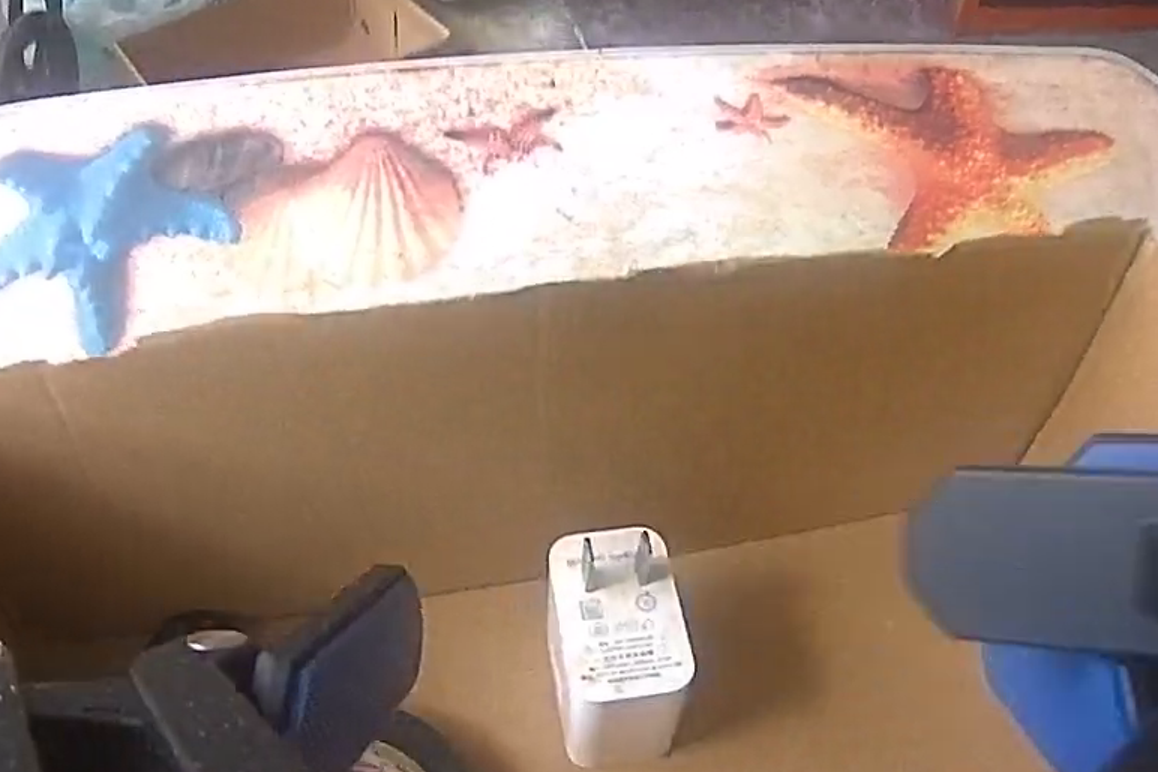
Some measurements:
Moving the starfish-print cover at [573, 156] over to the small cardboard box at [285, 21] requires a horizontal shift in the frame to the left.
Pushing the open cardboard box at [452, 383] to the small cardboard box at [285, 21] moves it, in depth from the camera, farther
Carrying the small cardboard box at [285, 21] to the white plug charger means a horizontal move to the right in the frame.
